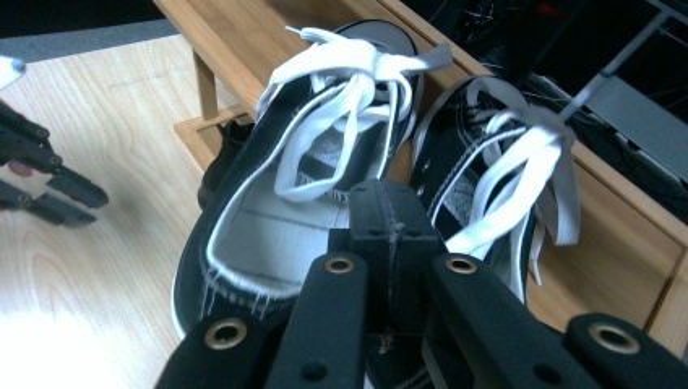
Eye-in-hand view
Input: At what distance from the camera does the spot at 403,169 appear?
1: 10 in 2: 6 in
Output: 1: 10 in
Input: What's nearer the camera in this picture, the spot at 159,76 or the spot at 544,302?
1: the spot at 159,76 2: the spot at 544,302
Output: 2: the spot at 544,302
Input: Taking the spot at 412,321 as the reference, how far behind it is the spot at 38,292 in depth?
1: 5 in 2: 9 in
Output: 2: 9 in
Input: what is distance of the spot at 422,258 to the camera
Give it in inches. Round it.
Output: 3 in
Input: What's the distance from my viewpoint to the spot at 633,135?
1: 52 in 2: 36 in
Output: 1: 52 in
